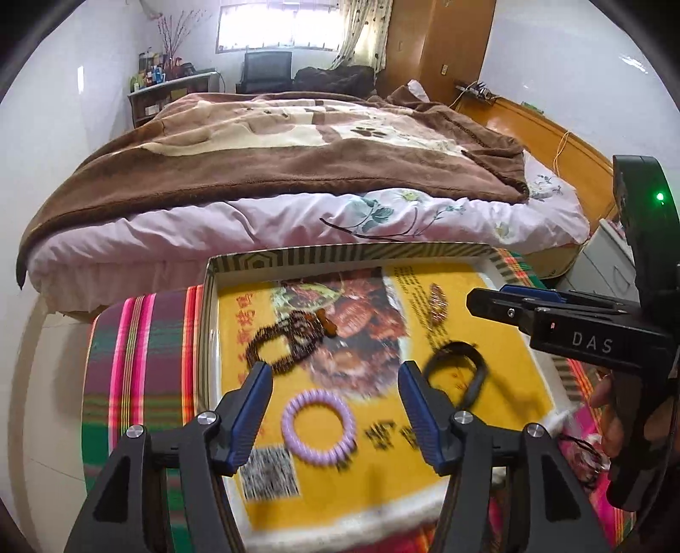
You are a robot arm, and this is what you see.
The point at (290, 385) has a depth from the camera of 7.3 in.
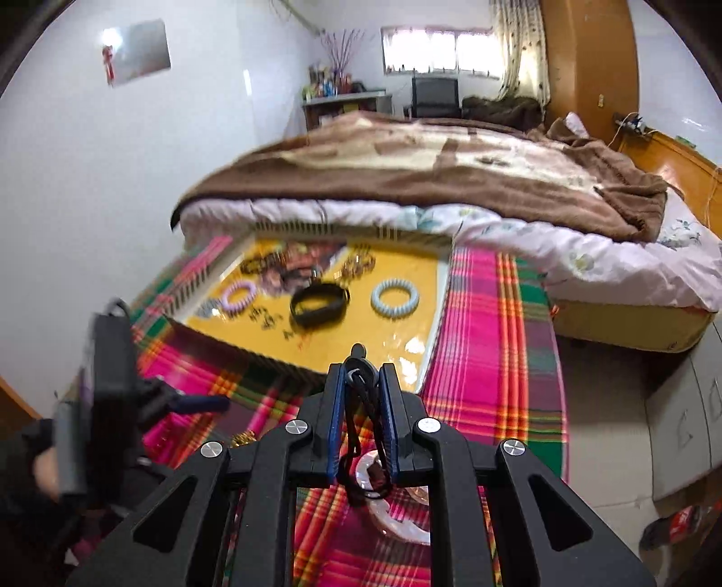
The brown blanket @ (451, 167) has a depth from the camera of 29.5 in.
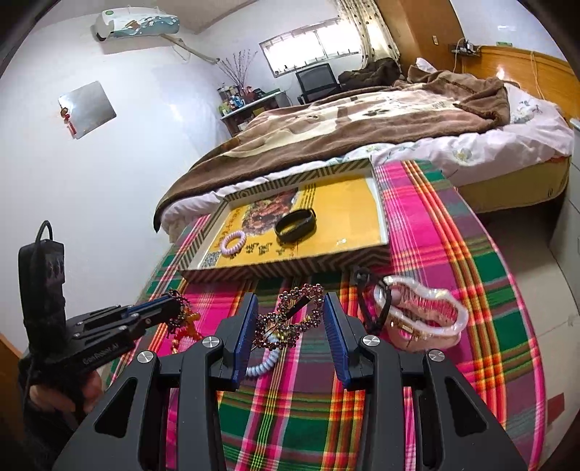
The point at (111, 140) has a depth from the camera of 41.8 in.
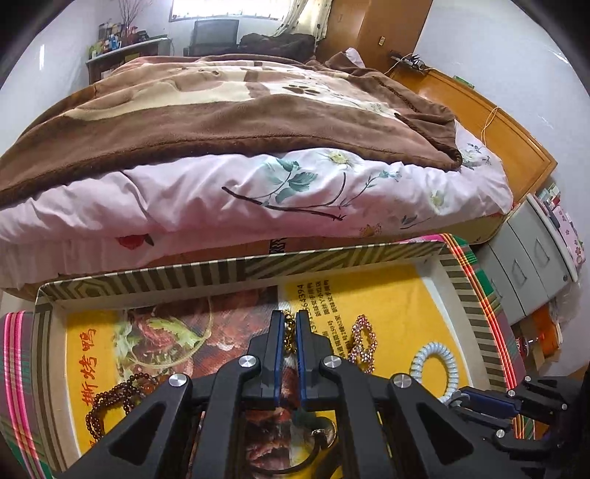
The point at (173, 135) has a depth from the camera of 12.1 in.
